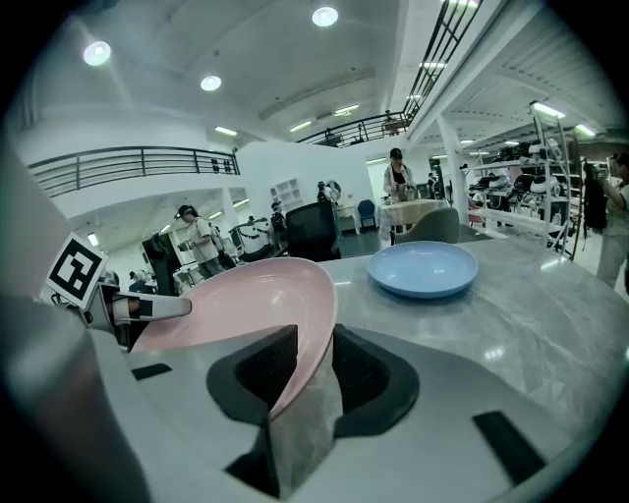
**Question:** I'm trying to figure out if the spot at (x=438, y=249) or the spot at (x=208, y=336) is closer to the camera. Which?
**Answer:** the spot at (x=208, y=336)

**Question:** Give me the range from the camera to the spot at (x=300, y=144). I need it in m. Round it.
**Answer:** 3.5 meters

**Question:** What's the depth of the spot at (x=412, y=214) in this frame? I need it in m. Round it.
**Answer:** 1.4 meters

